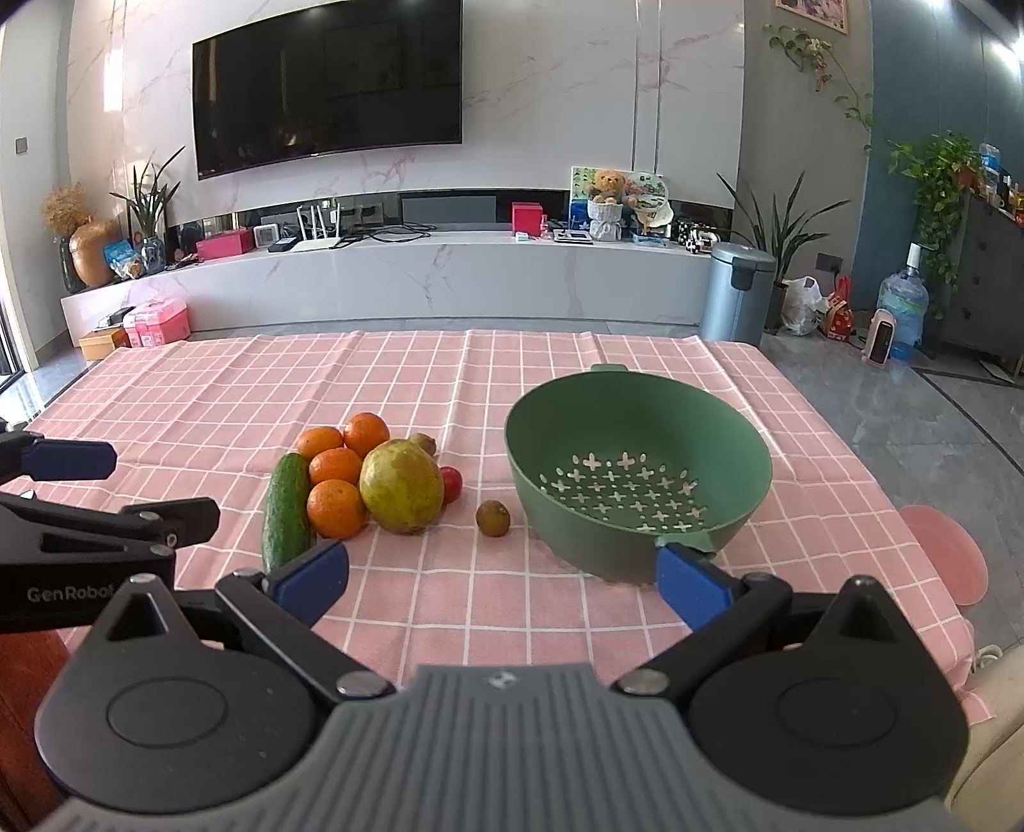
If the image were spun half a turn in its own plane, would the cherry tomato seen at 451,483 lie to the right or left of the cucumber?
left
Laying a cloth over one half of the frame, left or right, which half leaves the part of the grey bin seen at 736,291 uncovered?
left
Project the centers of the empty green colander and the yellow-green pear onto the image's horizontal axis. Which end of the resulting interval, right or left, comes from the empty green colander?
right
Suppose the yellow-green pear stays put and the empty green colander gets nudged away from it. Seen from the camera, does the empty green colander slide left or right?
right
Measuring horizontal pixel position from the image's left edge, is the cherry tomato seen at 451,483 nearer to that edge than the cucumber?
no
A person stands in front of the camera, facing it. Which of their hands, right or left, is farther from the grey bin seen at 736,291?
right
